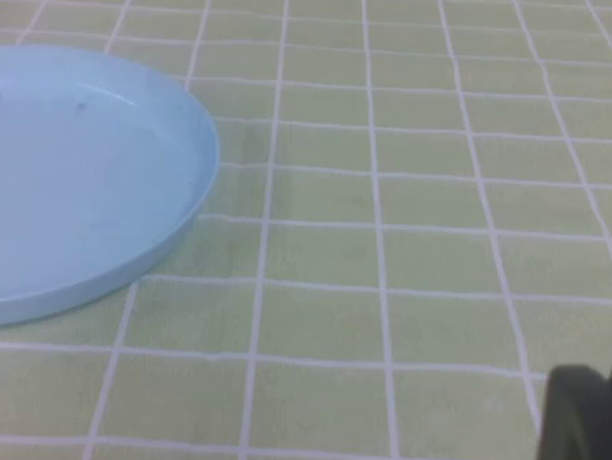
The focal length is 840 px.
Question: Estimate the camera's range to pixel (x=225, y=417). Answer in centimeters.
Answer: Roughly 28.5 cm.

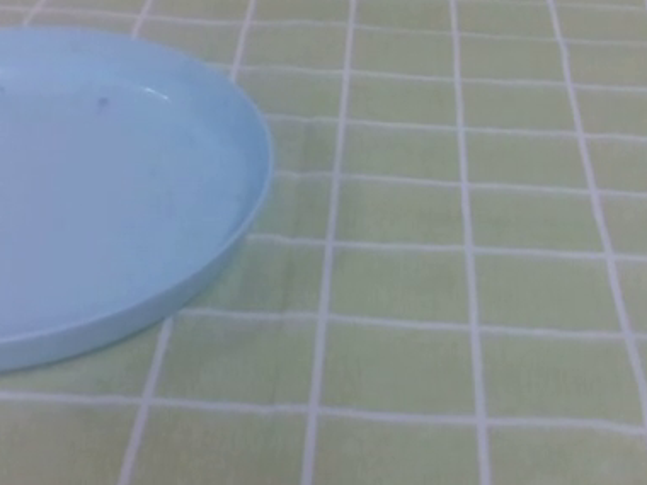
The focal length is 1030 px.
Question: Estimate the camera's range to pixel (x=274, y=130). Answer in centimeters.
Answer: Roughly 43.2 cm.

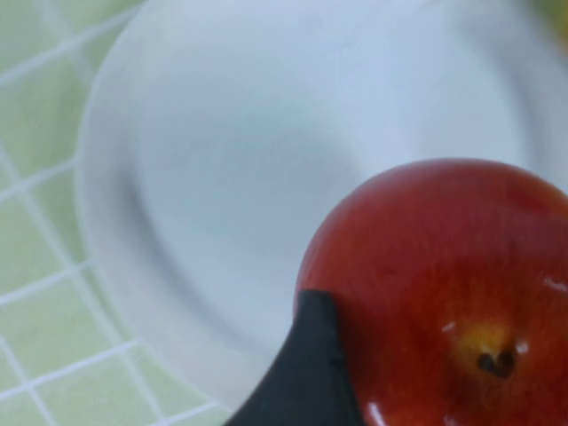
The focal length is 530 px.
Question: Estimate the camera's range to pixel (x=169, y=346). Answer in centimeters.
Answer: Roughly 23.3 cm.

